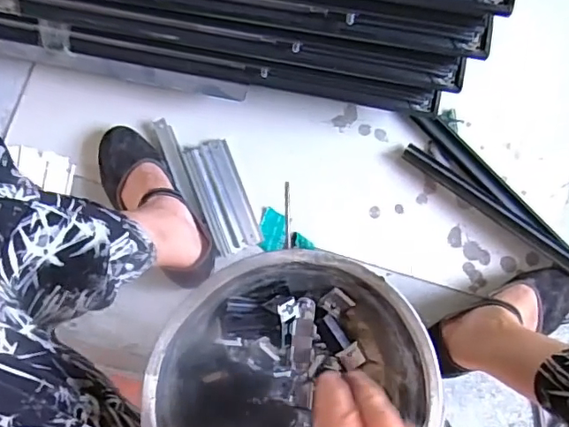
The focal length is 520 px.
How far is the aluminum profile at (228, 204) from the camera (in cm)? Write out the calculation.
Edges: (201, 142), (242, 249)
True span ~ 16.8 cm
Span in pixels = sqrt((242 - 201)**2 + (249 - 142)**2) = 115 px
Distance = focal length * true span / span in pixels = 520 * 16.8 / 115 = 76.0 cm
